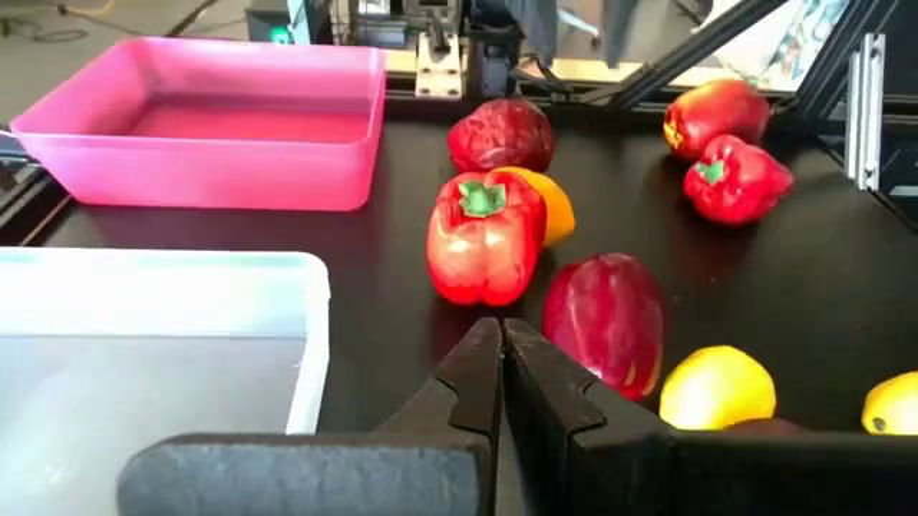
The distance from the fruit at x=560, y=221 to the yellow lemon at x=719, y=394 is fifteen centimetres.
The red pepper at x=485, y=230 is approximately seven centimetres in width.
